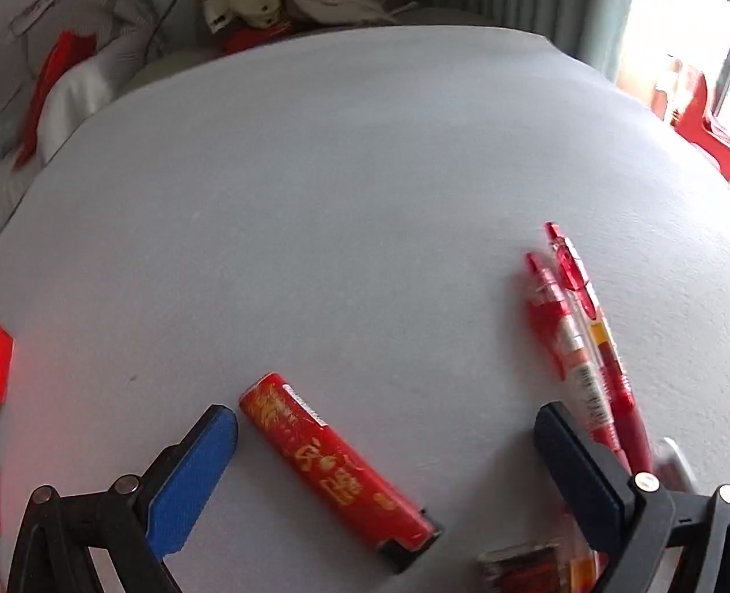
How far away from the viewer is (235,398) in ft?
0.392

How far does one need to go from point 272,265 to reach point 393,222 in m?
0.059

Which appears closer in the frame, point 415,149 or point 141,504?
point 141,504

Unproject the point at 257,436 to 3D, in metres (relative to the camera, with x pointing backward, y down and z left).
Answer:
(-0.111, 0.048, 0.037)

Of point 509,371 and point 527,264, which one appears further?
point 527,264

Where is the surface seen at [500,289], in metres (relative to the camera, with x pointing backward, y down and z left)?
(-0.137, -0.003, -0.055)

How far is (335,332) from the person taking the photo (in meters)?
0.132

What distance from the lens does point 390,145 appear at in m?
0.203

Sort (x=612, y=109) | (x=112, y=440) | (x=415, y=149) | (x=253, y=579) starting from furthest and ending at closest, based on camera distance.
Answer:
(x=612, y=109)
(x=415, y=149)
(x=112, y=440)
(x=253, y=579)

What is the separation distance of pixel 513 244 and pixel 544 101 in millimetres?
192

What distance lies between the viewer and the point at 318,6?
73.8cm

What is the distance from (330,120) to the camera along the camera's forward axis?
0.751 feet

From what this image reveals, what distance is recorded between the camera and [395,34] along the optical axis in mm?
372

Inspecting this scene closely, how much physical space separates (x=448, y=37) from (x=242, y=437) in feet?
1.579

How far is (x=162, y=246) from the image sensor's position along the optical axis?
171mm

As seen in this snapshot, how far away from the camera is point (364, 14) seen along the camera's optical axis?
0.736 m

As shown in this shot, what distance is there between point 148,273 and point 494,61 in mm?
375

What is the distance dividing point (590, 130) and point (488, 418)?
0.802 feet

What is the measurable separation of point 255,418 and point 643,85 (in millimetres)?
2146

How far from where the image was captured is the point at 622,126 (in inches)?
8.87

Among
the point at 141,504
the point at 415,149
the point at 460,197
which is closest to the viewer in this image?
the point at 141,504

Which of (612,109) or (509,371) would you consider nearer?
(509,371)

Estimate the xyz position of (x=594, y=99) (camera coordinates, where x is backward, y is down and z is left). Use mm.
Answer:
(-256, -200, -224)
